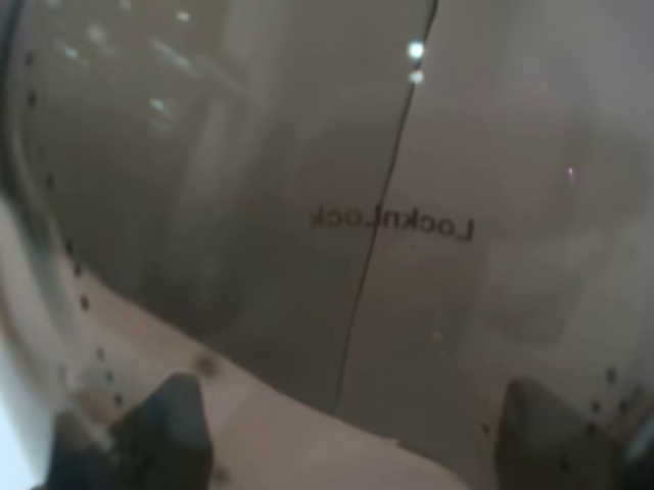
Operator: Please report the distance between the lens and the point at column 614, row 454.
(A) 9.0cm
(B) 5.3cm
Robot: A
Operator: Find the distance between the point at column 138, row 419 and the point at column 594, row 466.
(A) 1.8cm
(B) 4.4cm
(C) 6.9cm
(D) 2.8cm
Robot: C
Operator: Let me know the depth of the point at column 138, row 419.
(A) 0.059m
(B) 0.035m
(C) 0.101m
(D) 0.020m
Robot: C
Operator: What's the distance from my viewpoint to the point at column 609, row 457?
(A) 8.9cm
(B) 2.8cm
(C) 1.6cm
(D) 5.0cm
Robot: A
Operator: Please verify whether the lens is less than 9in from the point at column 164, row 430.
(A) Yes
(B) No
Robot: A
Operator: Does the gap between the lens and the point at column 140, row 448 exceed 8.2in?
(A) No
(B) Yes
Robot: A
